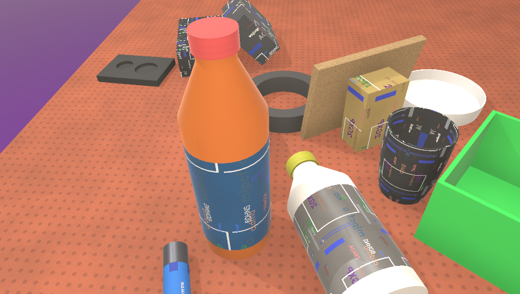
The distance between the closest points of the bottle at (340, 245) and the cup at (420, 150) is 0.039m.
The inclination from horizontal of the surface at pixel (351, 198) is 20°.
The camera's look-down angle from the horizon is 41°.
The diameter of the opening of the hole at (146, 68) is 0.034m.
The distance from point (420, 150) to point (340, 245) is 0.110m.
